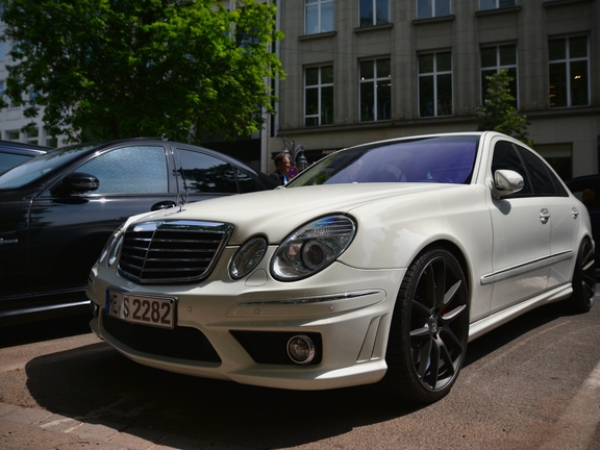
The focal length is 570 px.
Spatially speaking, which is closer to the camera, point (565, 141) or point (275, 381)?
point (275, 381)

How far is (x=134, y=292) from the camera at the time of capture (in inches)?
106

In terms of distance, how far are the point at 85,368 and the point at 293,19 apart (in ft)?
78.9

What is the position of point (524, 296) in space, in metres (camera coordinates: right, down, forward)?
(1.51, 0.48, 3.86)

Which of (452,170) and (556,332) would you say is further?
(556,332)

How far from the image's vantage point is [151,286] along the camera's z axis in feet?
8.84

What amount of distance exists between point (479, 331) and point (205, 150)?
324cm

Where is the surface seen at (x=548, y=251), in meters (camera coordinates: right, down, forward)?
(1.82, 0.19, 4.19)

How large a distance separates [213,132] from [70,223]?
14.7 metres

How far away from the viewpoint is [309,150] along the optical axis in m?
24.5

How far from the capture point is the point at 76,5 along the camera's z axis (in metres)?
15.7

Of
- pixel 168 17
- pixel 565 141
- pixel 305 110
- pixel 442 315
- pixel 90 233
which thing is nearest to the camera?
pixel 442 315

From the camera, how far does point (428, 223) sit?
287cm

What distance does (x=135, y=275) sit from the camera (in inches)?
112

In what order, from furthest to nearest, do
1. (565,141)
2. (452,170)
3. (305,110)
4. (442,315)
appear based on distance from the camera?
1. (305,110)
2. (565,141)
3. (452,170)
4. (442,315)

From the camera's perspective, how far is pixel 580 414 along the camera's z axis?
266cm

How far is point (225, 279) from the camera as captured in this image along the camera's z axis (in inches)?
97.6

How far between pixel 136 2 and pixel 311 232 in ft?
52.6

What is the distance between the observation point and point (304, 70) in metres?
25.2

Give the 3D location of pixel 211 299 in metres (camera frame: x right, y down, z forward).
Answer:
(-0.38, 0.32, 2.43)

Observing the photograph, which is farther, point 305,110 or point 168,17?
point 305,110

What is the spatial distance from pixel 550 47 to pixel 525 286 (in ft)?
67.3

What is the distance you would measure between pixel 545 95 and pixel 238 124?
37.7ft
